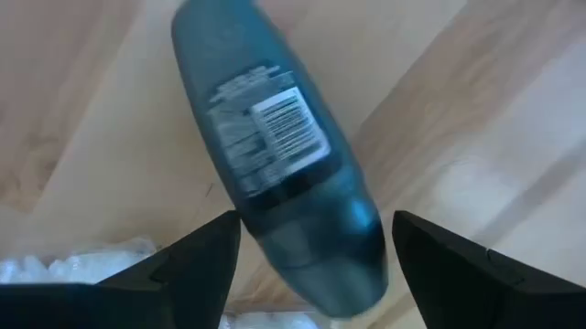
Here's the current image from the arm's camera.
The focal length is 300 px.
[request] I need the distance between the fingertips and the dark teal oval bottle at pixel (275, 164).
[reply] ~0.036 metres
